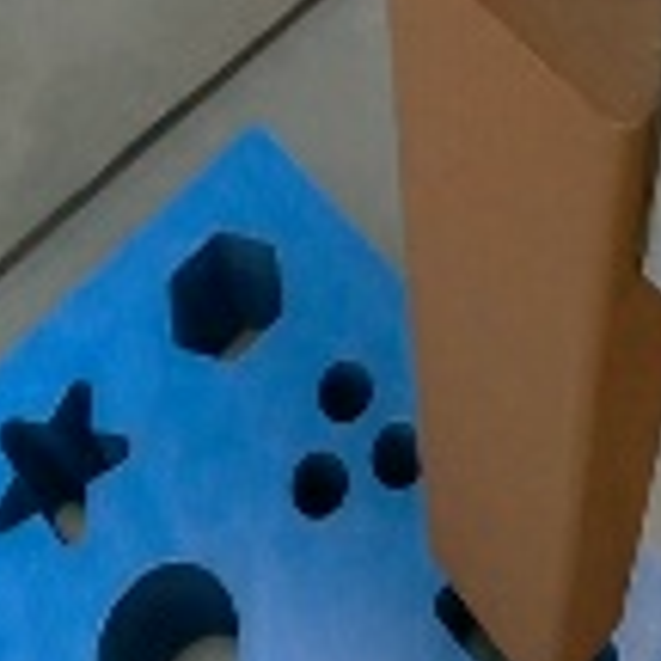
**Question:** How far apart, point to point, are point <76, 615> and point <33, 535>?
(A) 40 mm
(B) 27 mm
(C) 59 mm
**Answer:** (B)

**Question:** closer to camera: point <523, 633> or point <76, 615>?
(A) point <523, 633>
(B) point <76, 615>
**Answer:** (A)

**Question:** Please estimate how far point <523, 633> lies from point <351, 174>.
(A) 236 mm
(B) 125 mm
**Answer:** (A)

**Question:** What distance is point <486, 449> from the camera at?
(A) 191 mm
(B) 412 mm
**Answer:** (A)

**Question:** Is point <33, 535> further back in the scene than point <535, 278>?
(A) No
(B) Yes
**Answer:** (B)

**Question:** depth of point <351, 174>
(A) 198 mm
(B) 431 mm
(C) 91 mm
(D) 42 mm
**Answer:** (B)

**Question:** Guess how far point <186, 633> is from the lens.
(A) 347 mm
(B) 722 mm
(C) 166 mm
(D) 80 mm
**Answer:** (A)

